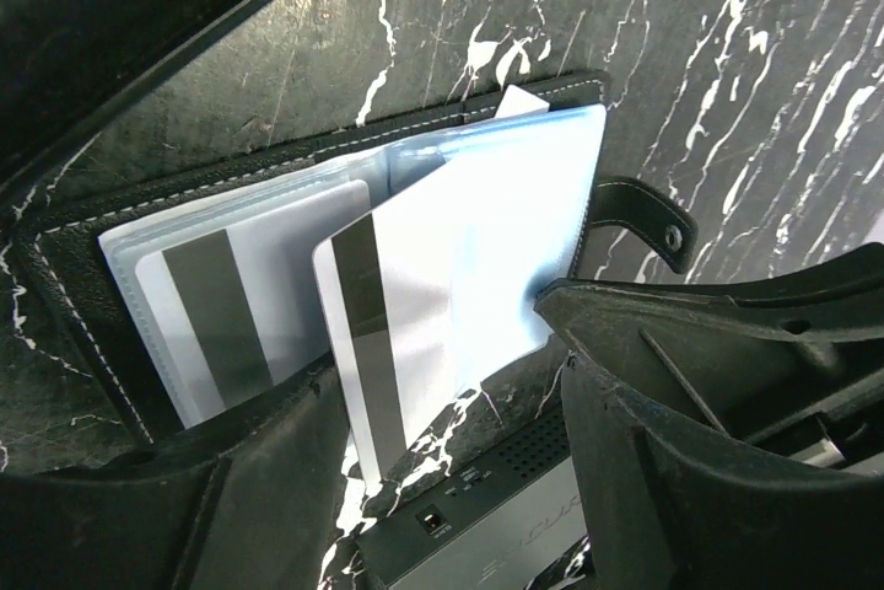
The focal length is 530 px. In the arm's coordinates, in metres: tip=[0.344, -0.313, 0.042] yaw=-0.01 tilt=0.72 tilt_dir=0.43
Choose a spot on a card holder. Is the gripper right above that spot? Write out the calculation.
Card holder: pixel (54, 239)
Where the gripper would land: (429, 342)
Gap right in the image ≈ -0.074 m
Gap up in the image ≈ 0.053 m
Image right, in the arm's axes = (cos(yaw), sin(yaw)) = (cos(-0.01), sin(-0.01)) = (1.000, -0.010)
Image up, in the arm's axes = (-sin(yaw), cos(yaw)) = (0.010, 1.000)
Move = gap right × image right + gap up × image up = -0.074 × (1.000, -0.010) + 0.053 × (0.010, 1.000) = (-0.073, 0.054) m
Goal = tip + move = (0.344, -0.313) + (-0.073, 0.054) = (0.271, -0.259) m
Length of the move = √((-0.073)² + 0.054²) = 0.091 m
Lined up (within 0.02 m)? 0.091 ≥ 0.02, so no
